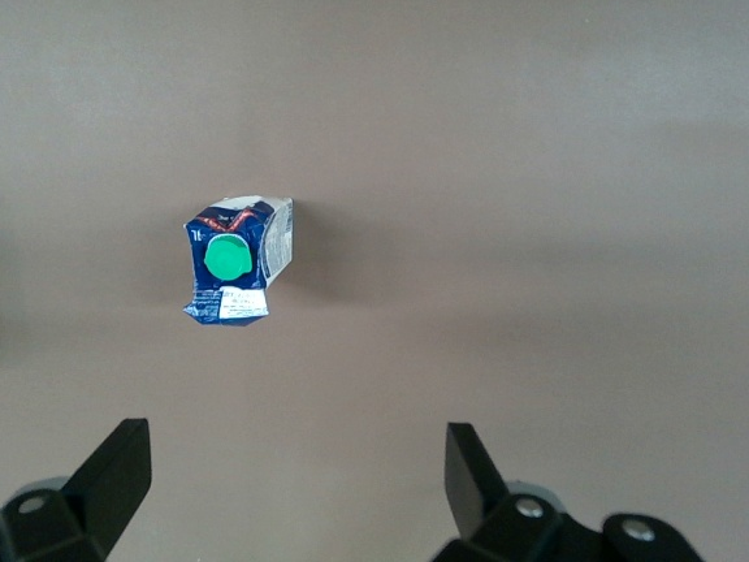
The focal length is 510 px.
For the fingers to point straight at the green cap, how much horizontal and vertical travel is needed? Answer in a sentence.
6.7 cm left and 3.5 cm up should do it.
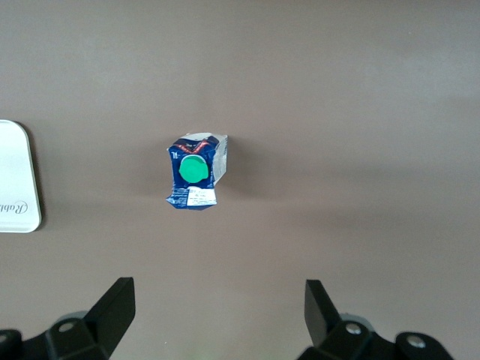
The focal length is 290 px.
For the fingers to point straight at the green cap, how much horizontal and vertical travel is needed? Answer in a sentence.
4.5 cm left and 5.2 cm up should do it.
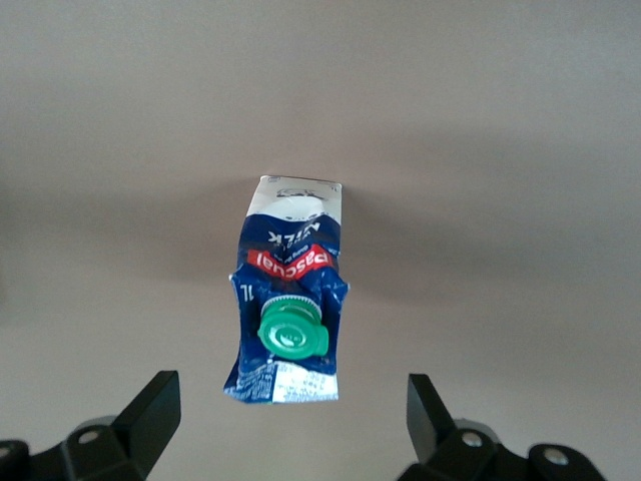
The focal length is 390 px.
For the fingers to point straight at the green cap, how much horizontal and vertical travel is needed? Answer in a sentence.
0.4 cm left and 1.1 cm up should do it.
